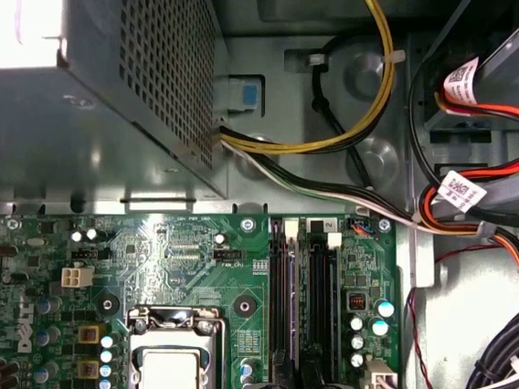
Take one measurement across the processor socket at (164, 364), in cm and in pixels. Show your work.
True size ≈ 4.9 cm
Endpoints: (129, 365), (224, 364)
Size in pixels = √((224 - 129)² + (365 - 364)²) = 95 px
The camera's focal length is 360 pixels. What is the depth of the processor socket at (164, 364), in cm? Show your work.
Distance = focal length × true size / size in pixels = 360 × 4.9 / 95 = 18.6 cm
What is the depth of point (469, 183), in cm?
11.6
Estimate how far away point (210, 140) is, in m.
0.168
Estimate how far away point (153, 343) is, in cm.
18.8
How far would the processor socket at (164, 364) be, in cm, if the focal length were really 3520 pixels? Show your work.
Distance = focal length × true size / size in pixels = 3520 × 4.9 / 95 = 181.6 cm
